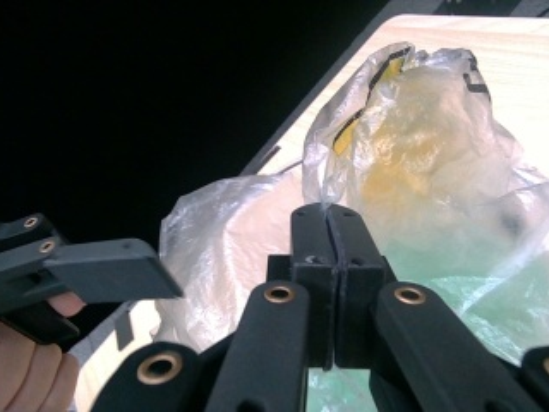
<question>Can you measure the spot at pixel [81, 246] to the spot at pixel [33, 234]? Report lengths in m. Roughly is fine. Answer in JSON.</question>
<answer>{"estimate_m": 0.04}</answer>
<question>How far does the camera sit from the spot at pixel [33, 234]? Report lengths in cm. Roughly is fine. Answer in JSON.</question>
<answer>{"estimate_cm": 15}</answer>
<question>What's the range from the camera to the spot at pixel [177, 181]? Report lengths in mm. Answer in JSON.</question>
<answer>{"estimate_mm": 1045}</answer>
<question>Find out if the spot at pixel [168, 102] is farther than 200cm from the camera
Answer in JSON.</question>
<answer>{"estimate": false}</answer>
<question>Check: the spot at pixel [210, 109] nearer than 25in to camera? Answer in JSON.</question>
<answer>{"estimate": false}</answer>
